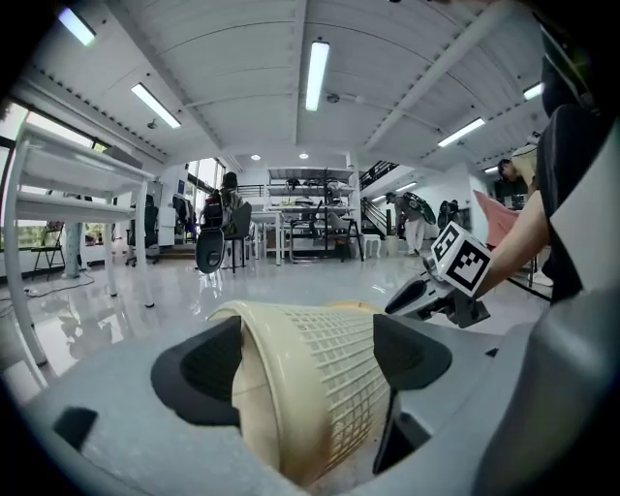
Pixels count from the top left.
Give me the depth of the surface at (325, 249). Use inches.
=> The depth is 109.3in.
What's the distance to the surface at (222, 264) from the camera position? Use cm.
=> I'd estimate 177.5cm.
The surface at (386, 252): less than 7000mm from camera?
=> Yes.
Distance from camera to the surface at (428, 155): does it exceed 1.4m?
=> Yes.
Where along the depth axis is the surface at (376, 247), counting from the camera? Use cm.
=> I'd estimate 253.4cm.
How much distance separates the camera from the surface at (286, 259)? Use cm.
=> Maybe 265.7cm.
